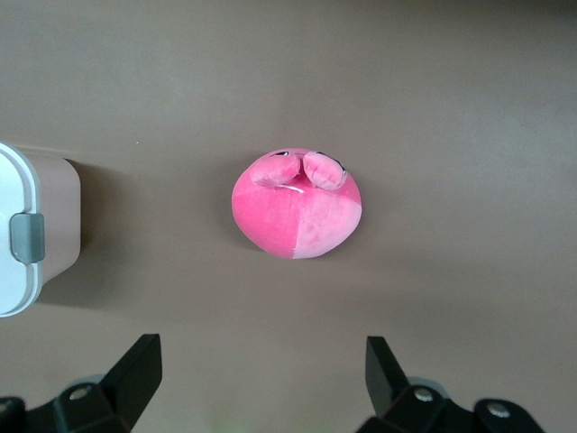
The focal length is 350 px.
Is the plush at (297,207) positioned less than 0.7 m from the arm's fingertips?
Yes.
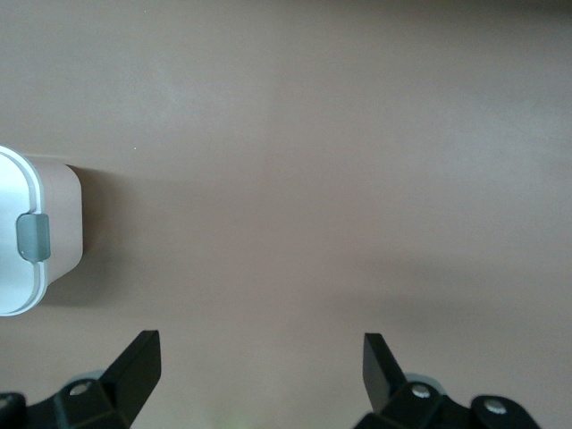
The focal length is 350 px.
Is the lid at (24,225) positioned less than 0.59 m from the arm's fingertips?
Yes.
